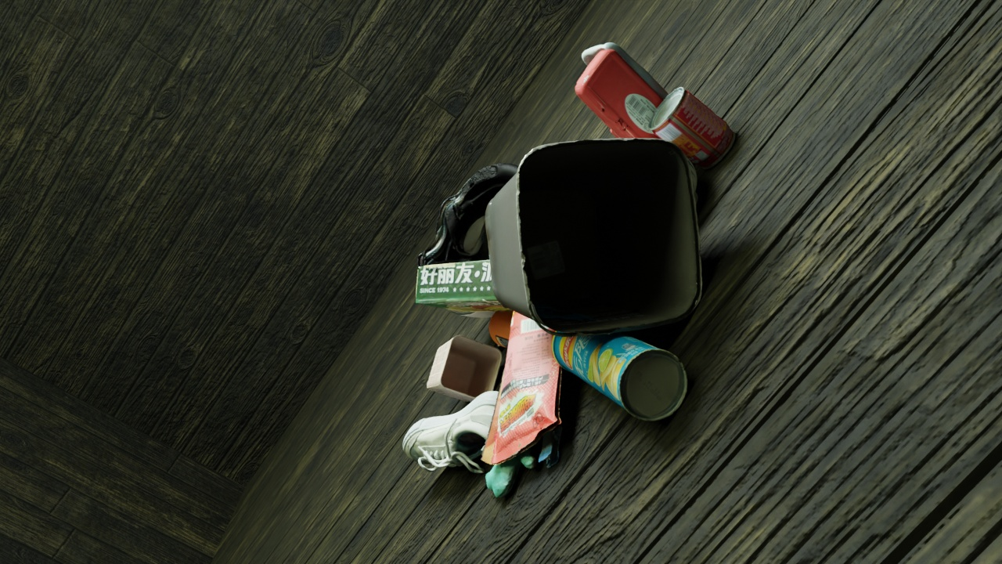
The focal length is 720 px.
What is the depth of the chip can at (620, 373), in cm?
76.7
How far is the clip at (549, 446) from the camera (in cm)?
84.5
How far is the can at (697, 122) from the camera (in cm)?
92.4
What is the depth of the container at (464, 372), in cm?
119.0
